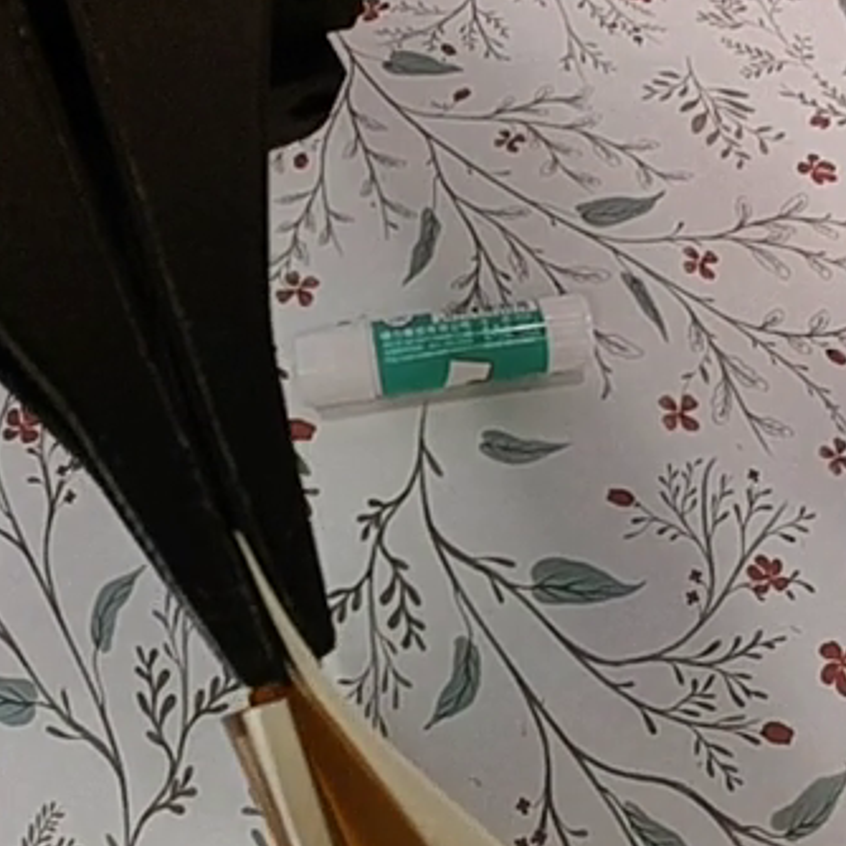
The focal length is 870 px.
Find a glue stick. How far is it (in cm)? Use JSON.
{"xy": [520, 345], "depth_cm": 24.9}
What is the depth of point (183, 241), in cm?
7.4
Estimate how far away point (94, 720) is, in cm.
23.5
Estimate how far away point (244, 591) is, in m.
0.083
